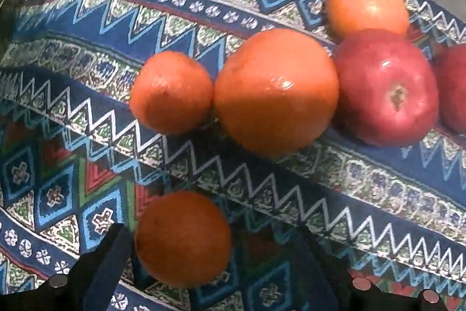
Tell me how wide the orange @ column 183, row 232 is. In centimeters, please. 5cm
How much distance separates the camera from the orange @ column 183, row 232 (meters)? 0.11m
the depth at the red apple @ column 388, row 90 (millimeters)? 103mm
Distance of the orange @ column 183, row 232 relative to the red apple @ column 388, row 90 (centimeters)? 12cm
